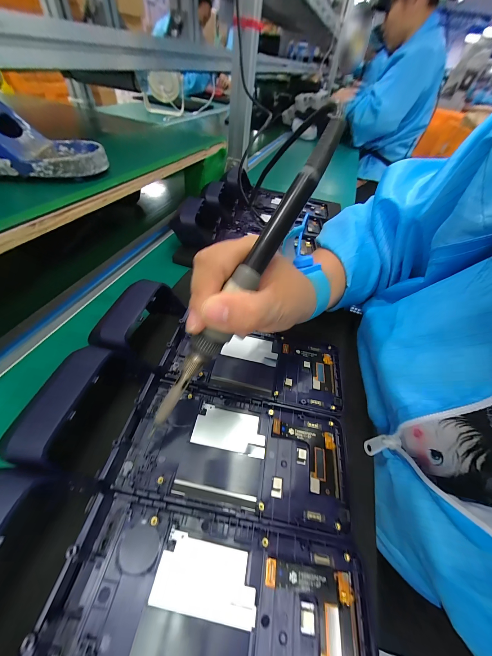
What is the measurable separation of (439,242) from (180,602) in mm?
267

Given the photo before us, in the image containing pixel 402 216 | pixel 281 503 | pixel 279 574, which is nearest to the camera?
pixel 279 574

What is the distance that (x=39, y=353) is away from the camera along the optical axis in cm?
23.9

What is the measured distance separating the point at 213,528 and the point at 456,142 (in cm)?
258.8

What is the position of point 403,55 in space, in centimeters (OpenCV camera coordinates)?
(58.8, -101.6, 89.1)

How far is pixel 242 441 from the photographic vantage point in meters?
0.184

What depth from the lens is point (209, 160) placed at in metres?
0.462

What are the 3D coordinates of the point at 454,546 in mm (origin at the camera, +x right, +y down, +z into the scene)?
(120, 126, 138)

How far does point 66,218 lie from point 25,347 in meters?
0.139

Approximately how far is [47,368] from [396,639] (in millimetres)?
527

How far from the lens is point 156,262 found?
0.353m

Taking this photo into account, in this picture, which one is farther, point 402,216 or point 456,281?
point 402,216

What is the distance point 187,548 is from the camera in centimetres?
14.0

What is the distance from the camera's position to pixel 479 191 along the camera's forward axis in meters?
0.141

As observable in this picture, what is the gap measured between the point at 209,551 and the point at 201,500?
0.025 metres

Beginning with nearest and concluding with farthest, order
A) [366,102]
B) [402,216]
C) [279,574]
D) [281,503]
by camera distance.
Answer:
[279,574]
[281,503]
[402,216]
[366,102]

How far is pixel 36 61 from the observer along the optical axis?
0.477 m

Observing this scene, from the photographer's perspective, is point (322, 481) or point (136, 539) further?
point (322, 481)

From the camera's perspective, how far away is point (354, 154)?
1.075 metres

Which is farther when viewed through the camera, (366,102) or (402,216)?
(366,102)

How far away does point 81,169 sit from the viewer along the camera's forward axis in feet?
0.800

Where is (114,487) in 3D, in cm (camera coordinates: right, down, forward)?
(-8.4, 10.3, 15.4)

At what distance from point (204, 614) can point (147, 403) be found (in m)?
0.127
